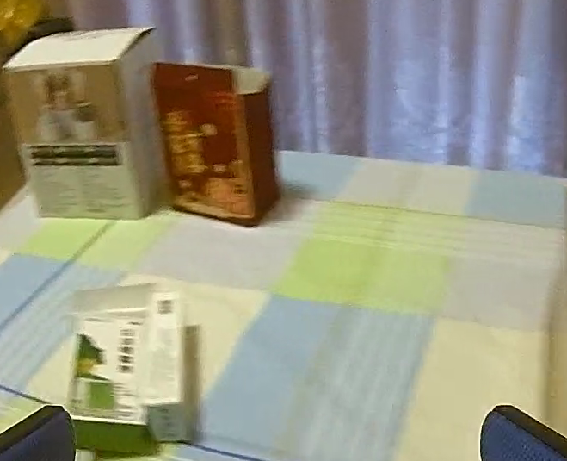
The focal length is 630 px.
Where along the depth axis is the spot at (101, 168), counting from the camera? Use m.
0.656

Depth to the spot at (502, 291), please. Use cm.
54.2

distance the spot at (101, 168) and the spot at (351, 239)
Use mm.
268

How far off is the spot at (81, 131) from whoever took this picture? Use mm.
635

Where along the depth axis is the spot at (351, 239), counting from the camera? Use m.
0.631

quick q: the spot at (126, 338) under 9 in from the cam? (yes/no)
no

